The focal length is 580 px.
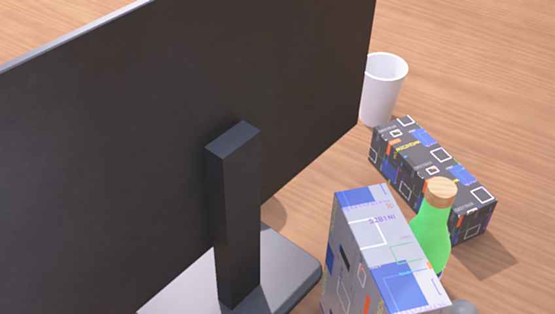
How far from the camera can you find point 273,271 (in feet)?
2.571

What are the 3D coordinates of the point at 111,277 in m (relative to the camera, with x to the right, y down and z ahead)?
(-0.157, 0.114, 0.548)

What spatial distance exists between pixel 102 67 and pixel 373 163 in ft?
1.977

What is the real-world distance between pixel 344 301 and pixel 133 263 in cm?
23.4

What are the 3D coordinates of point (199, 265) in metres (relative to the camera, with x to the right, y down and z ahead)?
(-0.106, 0.147, 0.789)

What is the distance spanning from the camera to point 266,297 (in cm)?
75.5

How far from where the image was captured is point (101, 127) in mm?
446

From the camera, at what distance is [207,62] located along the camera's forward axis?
0.509 metres

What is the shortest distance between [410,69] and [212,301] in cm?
64.3

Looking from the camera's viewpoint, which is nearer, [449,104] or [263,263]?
[263,263]

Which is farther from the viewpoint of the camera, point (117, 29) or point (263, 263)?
point (263, 263)

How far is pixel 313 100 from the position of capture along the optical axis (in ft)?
2.295

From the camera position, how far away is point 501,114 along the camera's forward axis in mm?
1052

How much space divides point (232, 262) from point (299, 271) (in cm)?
14.2

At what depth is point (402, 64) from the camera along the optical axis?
97.5 cm

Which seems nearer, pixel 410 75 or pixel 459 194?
pixel 459 194

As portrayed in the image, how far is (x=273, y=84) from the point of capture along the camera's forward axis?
0.611 metres

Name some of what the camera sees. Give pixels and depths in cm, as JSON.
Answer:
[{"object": "box", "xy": [422, 162], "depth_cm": 85.2}, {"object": "cup", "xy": [381, 89], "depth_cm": 95.0}]
